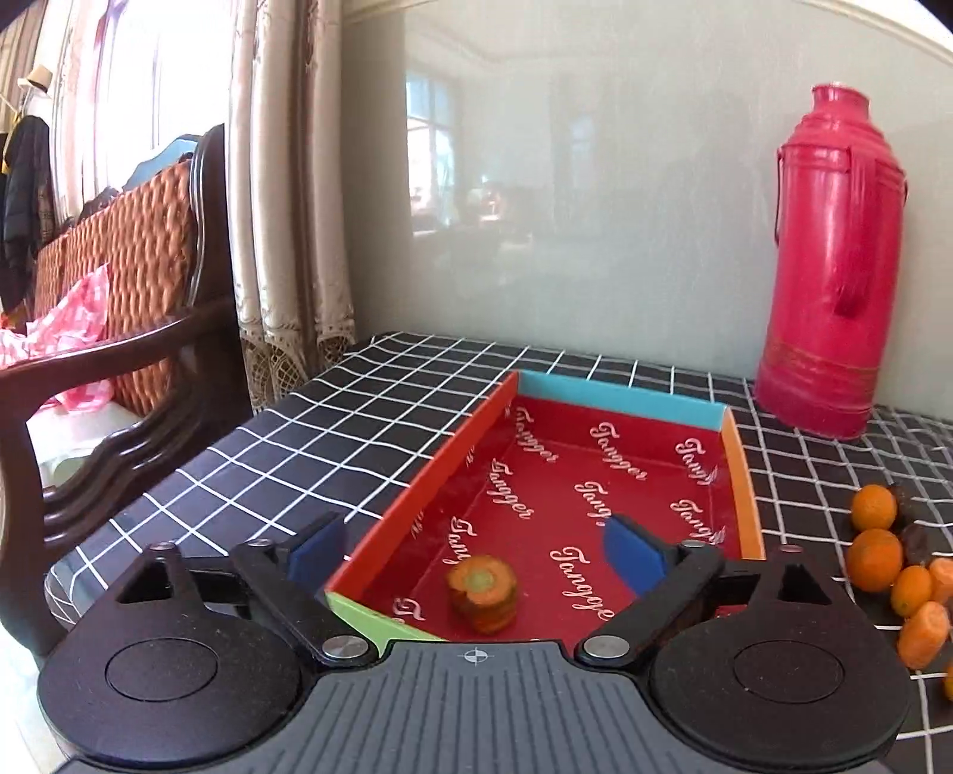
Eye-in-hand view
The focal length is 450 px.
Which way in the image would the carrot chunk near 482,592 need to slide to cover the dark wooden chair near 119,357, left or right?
left

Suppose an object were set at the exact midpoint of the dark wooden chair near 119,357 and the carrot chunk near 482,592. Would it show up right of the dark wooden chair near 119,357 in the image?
yes

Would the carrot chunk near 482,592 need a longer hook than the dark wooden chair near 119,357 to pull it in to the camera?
no

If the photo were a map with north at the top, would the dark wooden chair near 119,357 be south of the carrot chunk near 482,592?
no

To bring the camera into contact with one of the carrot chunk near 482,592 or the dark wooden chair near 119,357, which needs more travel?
the dark wooden chair

